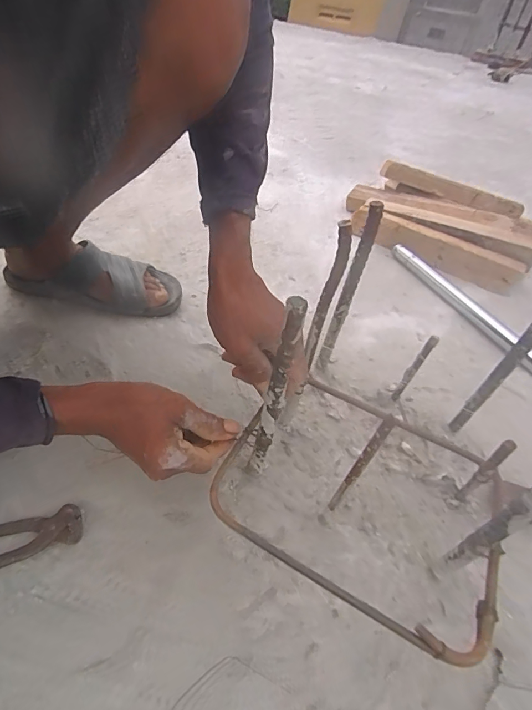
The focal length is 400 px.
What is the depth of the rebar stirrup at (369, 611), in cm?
35.1
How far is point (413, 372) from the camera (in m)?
0.479
